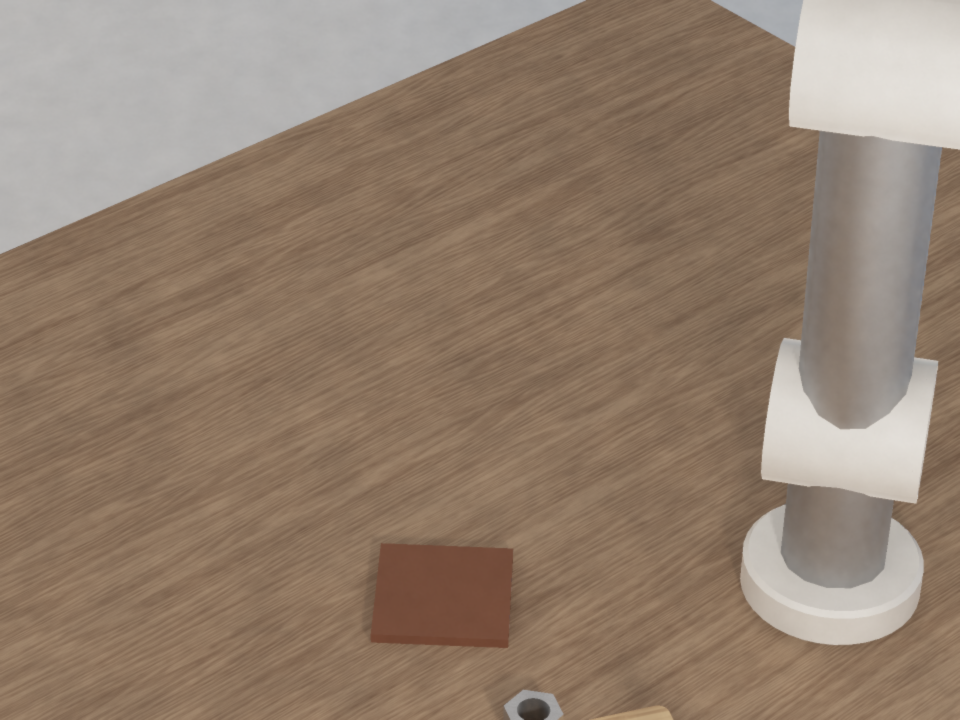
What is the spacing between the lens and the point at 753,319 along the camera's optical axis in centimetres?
240.2

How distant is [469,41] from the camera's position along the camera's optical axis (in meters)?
4.321

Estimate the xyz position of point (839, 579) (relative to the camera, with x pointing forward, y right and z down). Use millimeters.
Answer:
(2066, 273, 167)

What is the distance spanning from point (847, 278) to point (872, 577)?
30.9cm

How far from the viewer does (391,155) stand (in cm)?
260.4

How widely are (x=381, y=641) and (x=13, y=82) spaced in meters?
2.326

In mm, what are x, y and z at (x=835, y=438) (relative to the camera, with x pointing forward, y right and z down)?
(1974, 258, 57)

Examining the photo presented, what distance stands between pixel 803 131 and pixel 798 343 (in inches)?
26.30

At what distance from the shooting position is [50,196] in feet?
12.984

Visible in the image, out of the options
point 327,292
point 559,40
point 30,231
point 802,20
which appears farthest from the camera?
point 30,231

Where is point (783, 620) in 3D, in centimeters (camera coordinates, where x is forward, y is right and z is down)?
(207.0, 23.1, 19.9)

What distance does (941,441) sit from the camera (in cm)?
226.9

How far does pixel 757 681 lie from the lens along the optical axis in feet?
6.691

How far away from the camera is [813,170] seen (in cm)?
259.3

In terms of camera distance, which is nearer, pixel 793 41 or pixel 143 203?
pixel 143 203

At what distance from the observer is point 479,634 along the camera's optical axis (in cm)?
206.4

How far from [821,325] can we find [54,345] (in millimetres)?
755

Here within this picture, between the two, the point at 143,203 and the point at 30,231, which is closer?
the point at 143,203

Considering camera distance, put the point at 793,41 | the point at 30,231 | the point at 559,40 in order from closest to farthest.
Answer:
the point at 559,40
the point at 30,231
the point at 793,41

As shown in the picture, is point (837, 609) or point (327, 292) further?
point (327, 292)

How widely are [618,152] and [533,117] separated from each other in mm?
101

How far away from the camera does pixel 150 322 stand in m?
2.387

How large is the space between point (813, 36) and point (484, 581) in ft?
1.896
